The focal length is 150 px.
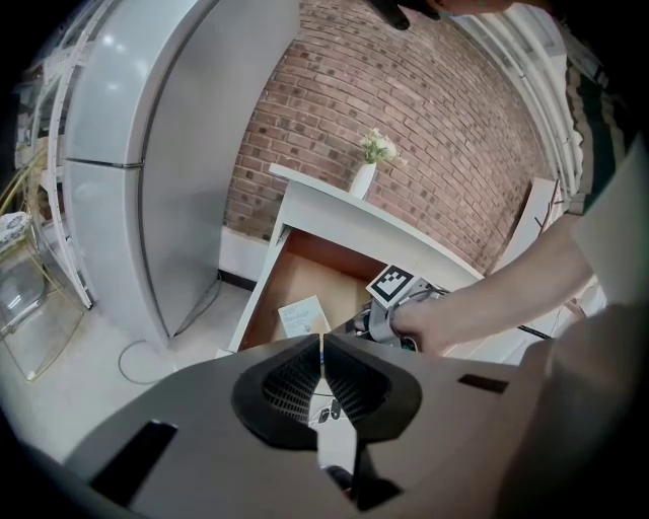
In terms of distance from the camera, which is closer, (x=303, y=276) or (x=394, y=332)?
(x=394, y=332)

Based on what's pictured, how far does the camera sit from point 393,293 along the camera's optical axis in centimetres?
19.5

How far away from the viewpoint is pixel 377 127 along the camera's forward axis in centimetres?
60.4

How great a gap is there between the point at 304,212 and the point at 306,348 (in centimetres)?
22.7

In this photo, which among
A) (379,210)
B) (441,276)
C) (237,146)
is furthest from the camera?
(237,146)

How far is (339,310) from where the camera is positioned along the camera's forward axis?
0.375m

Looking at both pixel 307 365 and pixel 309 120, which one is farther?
pixel 309 120

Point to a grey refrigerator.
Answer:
(133, 153)

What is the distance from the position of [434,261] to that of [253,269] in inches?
35.54

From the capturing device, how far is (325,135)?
0.623 meters

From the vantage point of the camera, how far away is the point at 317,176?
72.1 cm

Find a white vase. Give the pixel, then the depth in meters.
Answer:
(364, 177), 0.638 meters

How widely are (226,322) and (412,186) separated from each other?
128.1cm

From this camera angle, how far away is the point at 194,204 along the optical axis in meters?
0.440

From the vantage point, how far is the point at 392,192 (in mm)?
765

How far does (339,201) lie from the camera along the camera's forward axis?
247 millimetres

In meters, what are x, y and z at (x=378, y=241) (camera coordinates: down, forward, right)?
(-0.038, 0.288, 0.109)

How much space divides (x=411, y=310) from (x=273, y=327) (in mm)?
262

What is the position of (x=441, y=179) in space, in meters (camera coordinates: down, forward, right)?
(-0.494, 0.728, 0.718)
